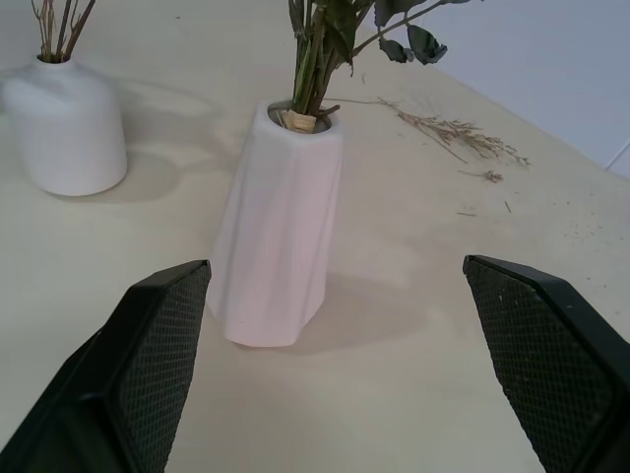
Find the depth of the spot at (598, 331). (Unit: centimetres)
That's 6.3 cm.
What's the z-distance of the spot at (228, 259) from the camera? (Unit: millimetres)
225 mm from the camera.
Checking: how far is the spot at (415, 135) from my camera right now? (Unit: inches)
20.0 in or so.
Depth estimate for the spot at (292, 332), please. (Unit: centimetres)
Depth: 23.5 cm.
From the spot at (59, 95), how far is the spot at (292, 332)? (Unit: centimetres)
Somewhere around 22.8 cm.
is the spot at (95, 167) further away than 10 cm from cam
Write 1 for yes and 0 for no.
1
